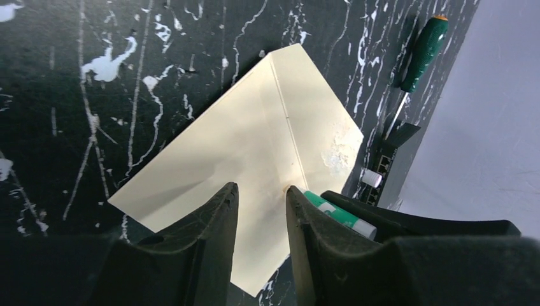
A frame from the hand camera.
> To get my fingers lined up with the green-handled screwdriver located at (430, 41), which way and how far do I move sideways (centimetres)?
Right 19 cm
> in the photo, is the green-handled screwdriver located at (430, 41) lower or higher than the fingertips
Higher
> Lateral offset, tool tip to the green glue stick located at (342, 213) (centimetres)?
Right 6 cm
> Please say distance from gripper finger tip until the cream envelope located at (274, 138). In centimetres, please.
~5 cm
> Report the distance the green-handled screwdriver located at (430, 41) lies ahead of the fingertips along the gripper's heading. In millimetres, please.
~218 mm
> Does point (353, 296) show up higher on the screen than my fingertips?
No
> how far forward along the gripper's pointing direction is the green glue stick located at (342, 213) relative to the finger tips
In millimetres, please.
~17 mm
